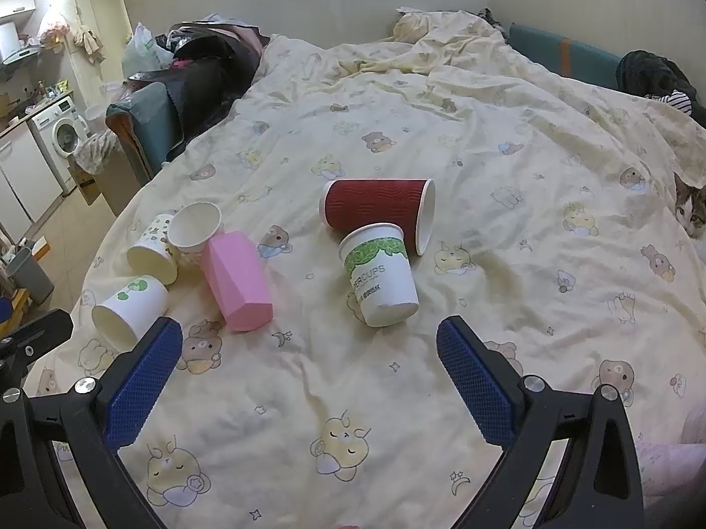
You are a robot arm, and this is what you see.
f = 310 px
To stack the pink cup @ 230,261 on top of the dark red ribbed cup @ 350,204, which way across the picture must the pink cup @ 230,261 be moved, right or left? Right
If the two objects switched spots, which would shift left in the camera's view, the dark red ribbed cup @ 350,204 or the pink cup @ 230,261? The dark red ribbed cup
